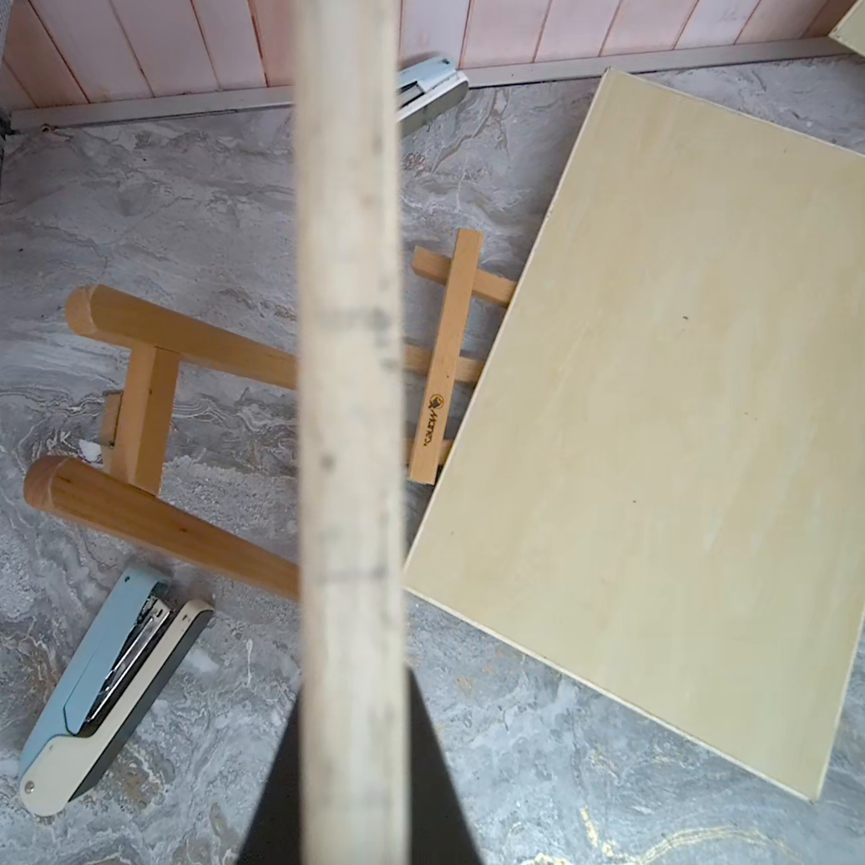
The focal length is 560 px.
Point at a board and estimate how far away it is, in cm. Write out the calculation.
Location: (653, 533)
Endpoints: (607, 694), (798, 133)
Size in pixels = sqrt((798 - 607)^2 + (694 - 133)^2) = 593 px
True size ≈ 44.0 cm
Distance = focal length * true size / size in pixels = 560 * 44.0 / 593 = 41.6 cm
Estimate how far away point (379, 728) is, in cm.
5.4
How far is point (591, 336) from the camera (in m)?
0.423
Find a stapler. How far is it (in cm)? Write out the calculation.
Location: (140, 637)
Endpoints: (65, 671), (139, 721)
Size in pixels = sqrt((139 - 65)^2 + (721 - 671)^2) = 89 px
True size ≈ 6.1 cm
Distance = focal length * true size / size in pixels = 560 * 6.1 / 89 = 38.4 cm
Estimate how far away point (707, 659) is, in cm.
36.2
